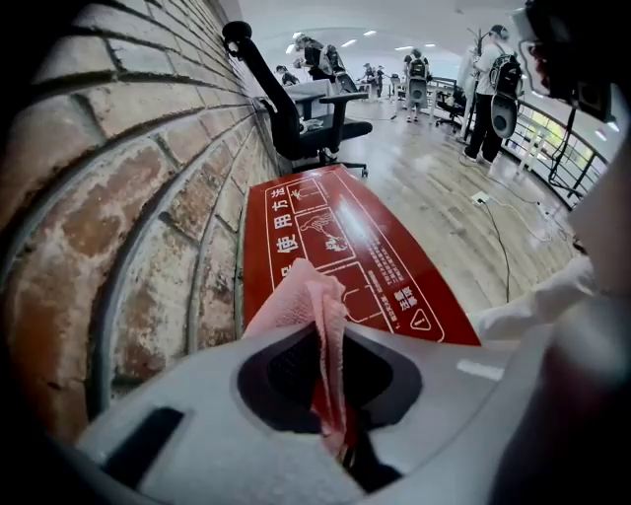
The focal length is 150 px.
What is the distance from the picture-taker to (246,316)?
0.120m

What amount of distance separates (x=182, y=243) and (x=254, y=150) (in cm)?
57.0

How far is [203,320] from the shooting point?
0.096 meters

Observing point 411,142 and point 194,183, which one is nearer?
point 194,183

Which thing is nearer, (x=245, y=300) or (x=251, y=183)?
(x=245, y=300)

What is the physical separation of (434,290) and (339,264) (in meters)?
0.095

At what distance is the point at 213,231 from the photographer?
151mm

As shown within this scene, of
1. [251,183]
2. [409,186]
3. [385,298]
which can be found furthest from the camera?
[409,186]

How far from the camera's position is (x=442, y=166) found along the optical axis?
1117mm

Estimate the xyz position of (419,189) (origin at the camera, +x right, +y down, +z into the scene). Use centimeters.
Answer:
(76.9, -46.2, 97.0)

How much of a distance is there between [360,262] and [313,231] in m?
0.065

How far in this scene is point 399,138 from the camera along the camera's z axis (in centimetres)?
159.1

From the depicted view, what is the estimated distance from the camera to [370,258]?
14.4 centimetres

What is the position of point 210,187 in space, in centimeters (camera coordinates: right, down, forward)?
(-14.4, -8.2, 16.3)

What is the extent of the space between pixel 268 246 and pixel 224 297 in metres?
0.073

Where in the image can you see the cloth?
(305, 293)

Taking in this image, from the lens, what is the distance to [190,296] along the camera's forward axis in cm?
9.3

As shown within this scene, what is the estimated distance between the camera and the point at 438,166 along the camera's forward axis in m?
1.123
